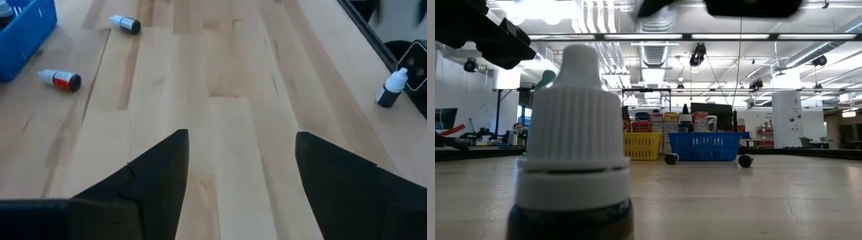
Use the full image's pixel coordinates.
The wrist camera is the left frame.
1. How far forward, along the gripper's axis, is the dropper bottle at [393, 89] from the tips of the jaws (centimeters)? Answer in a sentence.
The forward distance from the fingertips along the approach axis to the dropper bottle at [393, 89] is 17.9 cm.
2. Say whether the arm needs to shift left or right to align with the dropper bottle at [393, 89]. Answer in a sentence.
With respect to the fingers, the dropper bottle at [393, 89] is located on the right.
